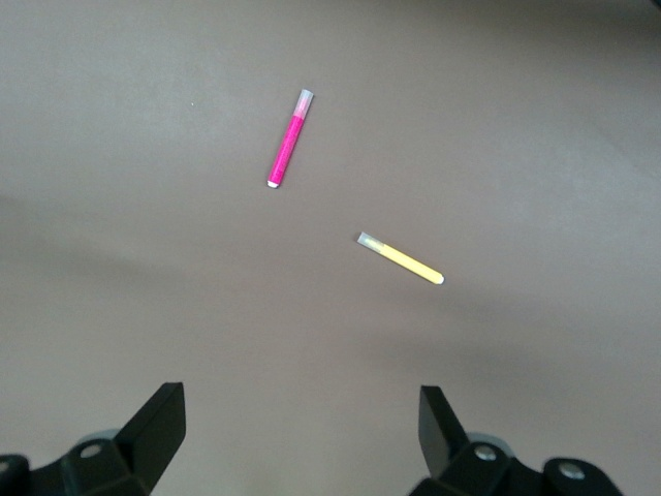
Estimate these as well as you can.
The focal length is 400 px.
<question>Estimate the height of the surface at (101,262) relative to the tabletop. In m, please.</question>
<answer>0.000</answer>
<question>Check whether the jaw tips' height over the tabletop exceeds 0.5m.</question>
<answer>No</answer>
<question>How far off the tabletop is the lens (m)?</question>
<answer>0.556</answer>
